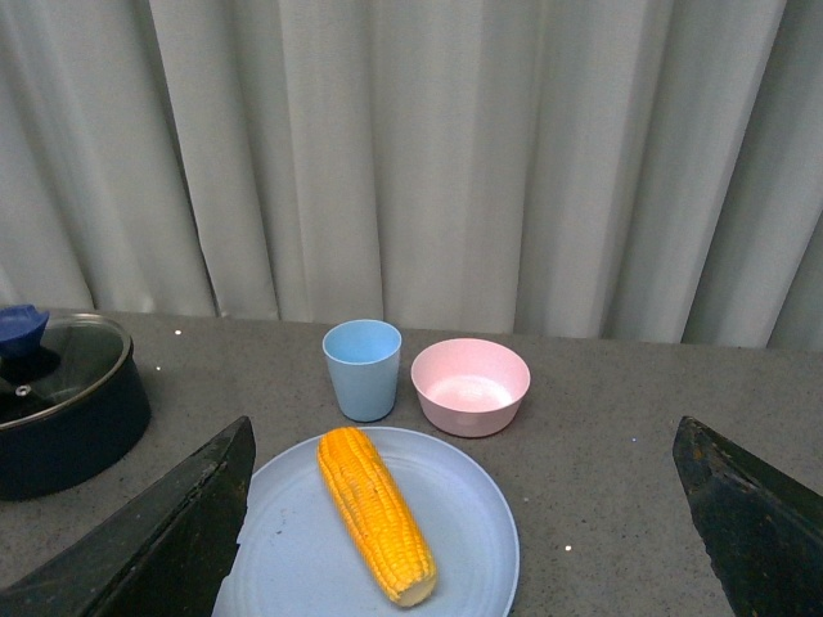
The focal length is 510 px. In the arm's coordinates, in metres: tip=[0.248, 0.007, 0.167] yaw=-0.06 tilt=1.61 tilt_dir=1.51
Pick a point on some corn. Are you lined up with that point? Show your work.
Corn: pixel (373, 508)
Spot straight below the gripper: below the image
Offset right in the image ≈ -0.043 m
Offset up in the image ≈ 0.187 m
Image right, in the arm's axes = (cos(yaw), sin(yaw)) = (cos(-0.06), sin(-0.06)) = (0.998, -0.060)
Image up, in the arm's axes = (-sin(yaw), cos(yaw)) = (0.060, 0.998)
Move = offset right * image right + offset up * image up = -0.043 * (0.998, -0.060) + 0.187 * (0.060, 0.998) = (-0.032, 0.189) m
Target = tip + move = (0.248, 0.007) + (-0.032, 0.189) = (0.216, 0.196) m
Length of the move = sqrt((-0.032)^2 + 0.189^2) = 0.192 m
Lined up (within 0.02 m)? 0.192 >= 0.02, so no
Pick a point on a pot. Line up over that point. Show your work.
Pot: pixel (75, 410)
Spot straight below the gripper: below the image
Offset right in the image ≈ -0.297 m
Offset up in the image ≈ 0.261 m
Image right, in the arm's axes = (cos(yaw), sin(yaw)) = (cos(-0.06), sin(-0.06)) = (0.998, -0.060)
Image up, in the arm's axes = (-sin(yaw), cos(yaw)) = (0.060, 0.998)
Move = offset right * image right + offset up * image up = -0.297 * (0.998, -0.060) + 0.261 * (0.060, 0.998) = (-0.281, 0.278) m
Target = tip + move = (0.248, 0.007) + (-0.281, 0.278) = (-0.033, 0.285) m
Length of the move = sqrt((-0.281)^2 + 0.278^2) = 0.395 m
Lined up before the move (within 0.02 m)? 0.395 >= 0.02, so no
